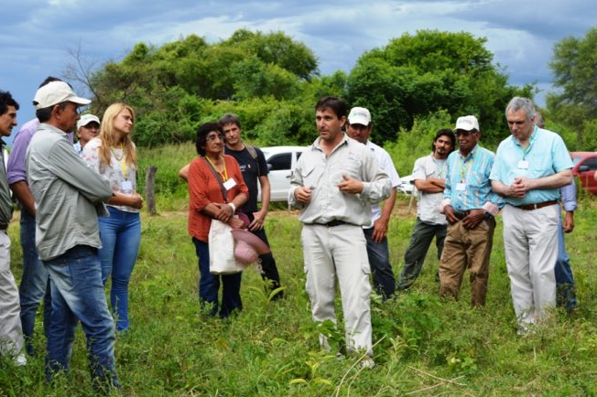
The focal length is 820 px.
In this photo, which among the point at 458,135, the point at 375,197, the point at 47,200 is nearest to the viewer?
the point at 47,200

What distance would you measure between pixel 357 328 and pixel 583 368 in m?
1.58

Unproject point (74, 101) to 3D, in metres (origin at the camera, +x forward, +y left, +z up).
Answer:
(5.01, 1.36, 0.59)

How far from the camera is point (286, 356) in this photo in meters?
5.62

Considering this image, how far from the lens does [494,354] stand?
6054 mm

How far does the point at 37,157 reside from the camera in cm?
483

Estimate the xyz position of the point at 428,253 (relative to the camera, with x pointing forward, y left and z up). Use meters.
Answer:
(11.25, -1.77, -0.76)

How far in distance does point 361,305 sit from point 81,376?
1.95m

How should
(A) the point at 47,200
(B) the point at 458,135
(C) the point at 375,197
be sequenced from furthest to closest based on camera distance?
(B) the point at 458,135 > (C) the point at 375,197 > (A) the point at 47,200

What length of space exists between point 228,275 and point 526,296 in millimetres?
2547

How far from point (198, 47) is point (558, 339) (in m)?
53.1

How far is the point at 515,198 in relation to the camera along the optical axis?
6.82m

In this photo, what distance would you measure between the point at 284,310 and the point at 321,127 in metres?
1.96

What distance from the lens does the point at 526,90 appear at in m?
42.0

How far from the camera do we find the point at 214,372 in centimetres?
549

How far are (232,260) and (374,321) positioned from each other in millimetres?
1385

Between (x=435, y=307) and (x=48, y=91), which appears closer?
(x=48, y=91)

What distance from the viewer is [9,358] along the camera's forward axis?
203 inches

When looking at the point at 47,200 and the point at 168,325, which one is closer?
the point at 47,200

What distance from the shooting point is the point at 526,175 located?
6779mm

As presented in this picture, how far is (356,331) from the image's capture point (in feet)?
19.2

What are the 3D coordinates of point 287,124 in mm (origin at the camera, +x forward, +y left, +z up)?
(32204, 411, 2880)
